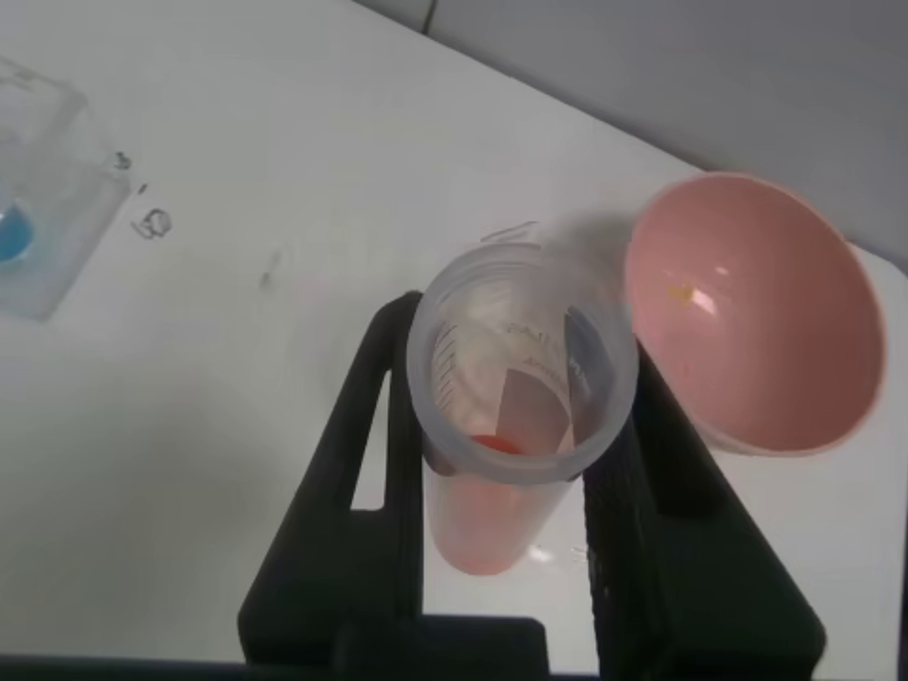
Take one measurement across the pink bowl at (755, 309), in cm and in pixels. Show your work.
True span ≈ 14.7 cm
Edge pixels: (674, 185), (838, 440)
Apparent span = √((838 − 674)² + (440 − 185)²) = 303 px
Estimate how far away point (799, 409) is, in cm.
32.5
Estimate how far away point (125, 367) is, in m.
0.291
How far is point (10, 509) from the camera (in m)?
0.264
